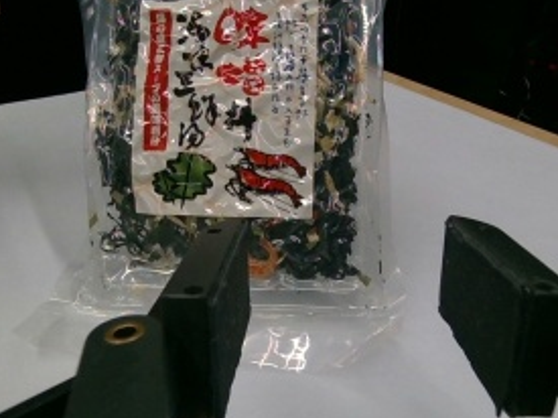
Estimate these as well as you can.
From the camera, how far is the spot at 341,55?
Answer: 232 millimeters.
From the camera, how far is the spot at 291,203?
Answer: 235 millimeters.
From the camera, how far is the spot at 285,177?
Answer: 235 millimeters.
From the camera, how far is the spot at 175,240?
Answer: 243 millimeters.
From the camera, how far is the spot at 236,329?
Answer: 85 millimeters.
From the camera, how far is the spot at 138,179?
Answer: 244 millimeters.
